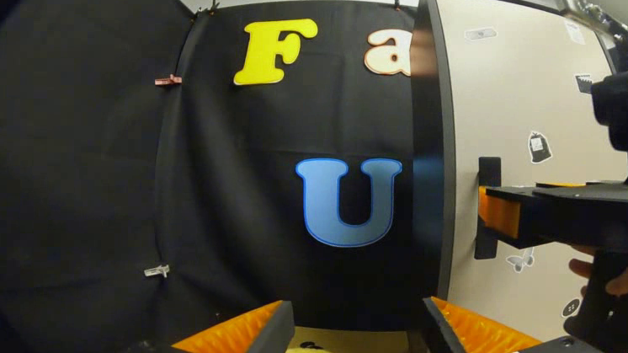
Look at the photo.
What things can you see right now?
I can see big letters, black fabric, small clips, a pale panel with stickers, a black handle, grippers with orange pads and part of a hand.
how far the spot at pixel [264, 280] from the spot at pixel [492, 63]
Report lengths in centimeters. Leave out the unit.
88.6
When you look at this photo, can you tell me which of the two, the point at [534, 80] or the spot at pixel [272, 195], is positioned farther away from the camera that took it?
spot at pixel [272, 195]
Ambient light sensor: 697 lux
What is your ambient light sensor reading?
My ambient light sensor reads 697 lux.
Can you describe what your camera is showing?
I see a dark backdrop with large colourful letters on it, next to a pale panel with small stickers, where another gripper with orange pads is held near a black handle.
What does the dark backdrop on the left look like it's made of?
Black fabric
